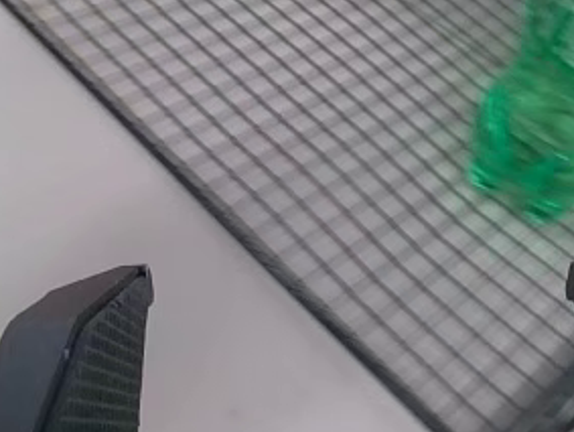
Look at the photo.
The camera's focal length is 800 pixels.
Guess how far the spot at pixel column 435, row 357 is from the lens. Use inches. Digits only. 10.7
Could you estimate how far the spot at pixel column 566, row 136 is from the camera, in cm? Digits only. 29.6
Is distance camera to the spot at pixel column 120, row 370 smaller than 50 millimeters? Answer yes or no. No.
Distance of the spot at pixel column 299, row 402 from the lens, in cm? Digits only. 24.8
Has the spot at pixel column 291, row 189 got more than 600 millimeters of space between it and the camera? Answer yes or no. No.
